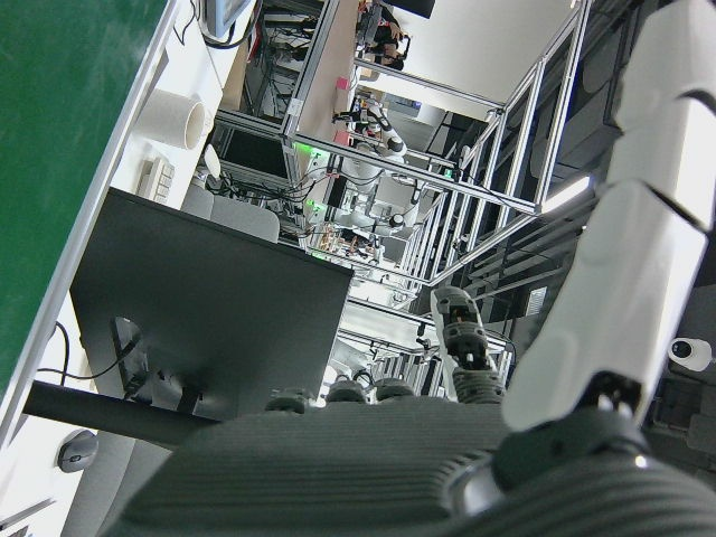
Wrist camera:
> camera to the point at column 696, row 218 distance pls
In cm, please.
7.0
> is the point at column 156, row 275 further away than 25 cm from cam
Yes
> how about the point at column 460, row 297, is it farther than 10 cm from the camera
Yes
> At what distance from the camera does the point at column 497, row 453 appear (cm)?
7.7
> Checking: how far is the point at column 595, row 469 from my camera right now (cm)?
6.0
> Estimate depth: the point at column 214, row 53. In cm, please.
109.5
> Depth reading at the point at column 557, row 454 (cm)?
6.8
